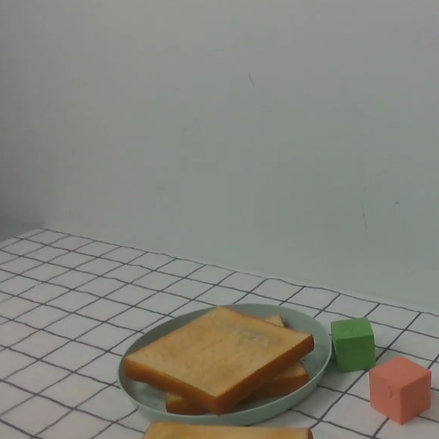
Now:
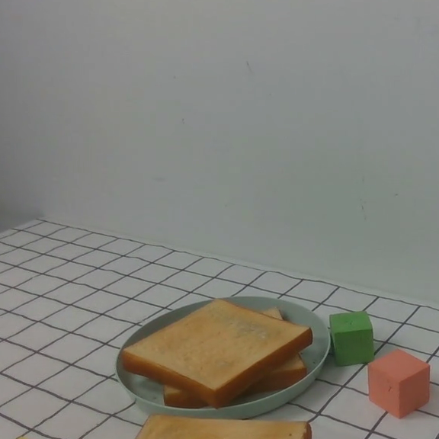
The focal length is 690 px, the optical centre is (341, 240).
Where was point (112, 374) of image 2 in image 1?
[114, 381]
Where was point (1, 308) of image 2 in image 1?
[4, 316]
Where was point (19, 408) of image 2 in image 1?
[22, 416]
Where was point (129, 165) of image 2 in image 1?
[131, 173]
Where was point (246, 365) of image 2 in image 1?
[248, 372]
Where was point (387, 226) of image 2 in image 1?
[388, 233]
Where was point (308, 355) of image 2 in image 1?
[309, 362]
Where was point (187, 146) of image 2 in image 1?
[189, 154]
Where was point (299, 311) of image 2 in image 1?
[301, 318]
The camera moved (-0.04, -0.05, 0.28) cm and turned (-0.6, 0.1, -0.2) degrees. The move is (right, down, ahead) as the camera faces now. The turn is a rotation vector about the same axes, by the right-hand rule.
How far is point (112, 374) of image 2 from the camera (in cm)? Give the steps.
Match in image 1: (114, 381)
Lens distortion: small
Corrected for the turn = (114, 381) rotated by (0.6, -0.1, 0.2) degrees = (113, 373)
Disparity in x = 113 − 112 = 1 px, too small to triangulate
Estimated depth ≈ 62.3 cm
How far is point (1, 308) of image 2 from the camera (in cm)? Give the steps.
Match in image 1: (4, 316)
Lens distortion: small
Corrected for the turn = (4, 316) rotated by (0.6, -0.1, 0.2) degrees = (3, 308)
Disparity in x = 3 − 1 = 2 px, too small to triangulate
Estimated depth ≈ 75.6 cm
